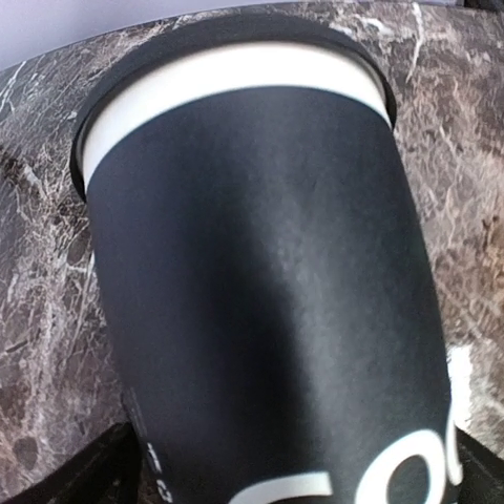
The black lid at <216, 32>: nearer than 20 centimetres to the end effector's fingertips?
yes
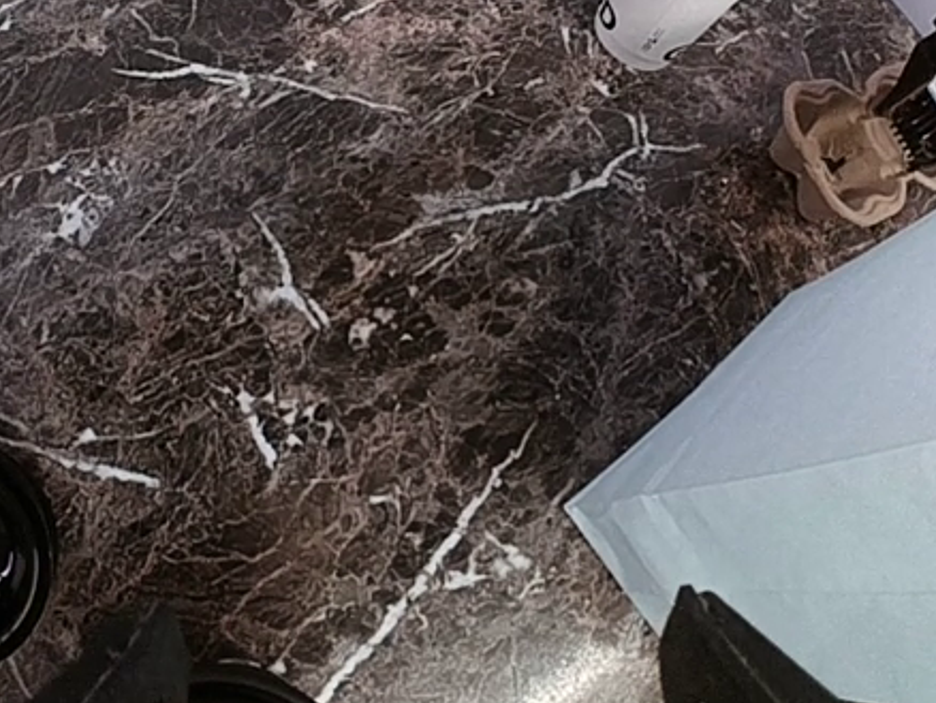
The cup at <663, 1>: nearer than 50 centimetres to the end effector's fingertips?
yes
